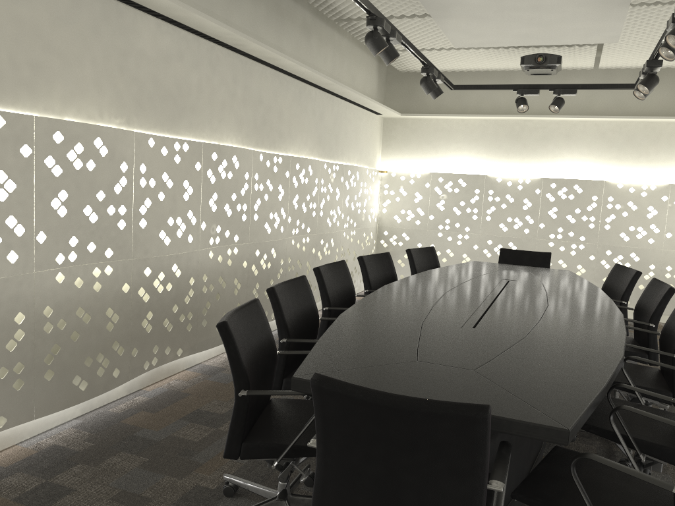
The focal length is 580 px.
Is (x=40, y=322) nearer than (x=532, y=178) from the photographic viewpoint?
Yes

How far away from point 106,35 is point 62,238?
3.29 ft

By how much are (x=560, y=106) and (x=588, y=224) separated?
1.86 metres

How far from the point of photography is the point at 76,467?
237 centimetres

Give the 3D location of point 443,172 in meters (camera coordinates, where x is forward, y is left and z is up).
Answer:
(6.53, -1.19, 0.89)

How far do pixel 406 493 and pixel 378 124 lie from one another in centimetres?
577

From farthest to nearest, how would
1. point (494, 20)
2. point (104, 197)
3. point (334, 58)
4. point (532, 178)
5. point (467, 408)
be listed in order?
1. point (532, 178)
2. point (334, 58)
3. point (494, 20)
4. point (104, 197)
5. point (467, 408)

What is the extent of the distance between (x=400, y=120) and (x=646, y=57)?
102 inches

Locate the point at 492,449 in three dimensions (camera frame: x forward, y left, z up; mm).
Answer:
(1915, -509, -645)

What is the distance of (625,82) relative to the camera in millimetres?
5936

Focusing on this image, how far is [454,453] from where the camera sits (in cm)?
128

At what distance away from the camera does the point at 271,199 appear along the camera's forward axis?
4368 millimetres

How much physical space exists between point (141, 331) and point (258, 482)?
1.21 m

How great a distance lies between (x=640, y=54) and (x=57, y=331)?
5.06 meters

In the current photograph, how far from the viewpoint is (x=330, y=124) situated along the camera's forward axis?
5.44 metres

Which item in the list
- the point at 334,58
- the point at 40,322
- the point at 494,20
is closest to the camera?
the point at 40,322

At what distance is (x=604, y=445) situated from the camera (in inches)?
114

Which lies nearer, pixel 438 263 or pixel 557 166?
pixel 438 263

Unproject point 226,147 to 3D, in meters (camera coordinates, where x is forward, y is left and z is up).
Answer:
(3.70, 0.70, 0.67)

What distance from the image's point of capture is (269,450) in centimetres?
184

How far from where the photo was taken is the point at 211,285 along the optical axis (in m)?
3.85

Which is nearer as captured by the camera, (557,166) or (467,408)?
(467,408)

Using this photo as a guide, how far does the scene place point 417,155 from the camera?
22.2 ft
